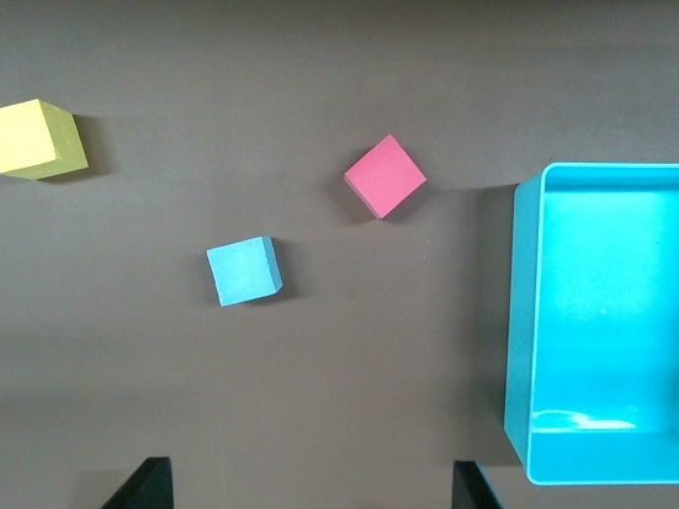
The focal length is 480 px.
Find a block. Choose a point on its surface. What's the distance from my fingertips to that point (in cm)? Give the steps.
Where the fingertips would meet: at (316, 471), depth ~ 16.4 cm
Block: at (33, 142), depth ~ 47.0 cm
Forward = object depth - fingertip depth = 47.0 - 16.4 = 30.6 cm
Right of the fingertips ~ -30.2 cm
Down from the fingertips ~ -21.4 cm
Straight-line distance = sqrt(forward**2 + right**2 + down**2) = sqrt(30.6**2 + (-30.2)**2 + (-21.4)**2) = 48.0 cm
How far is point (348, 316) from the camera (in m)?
0.561
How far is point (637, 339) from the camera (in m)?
0.563
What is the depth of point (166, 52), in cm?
51.7
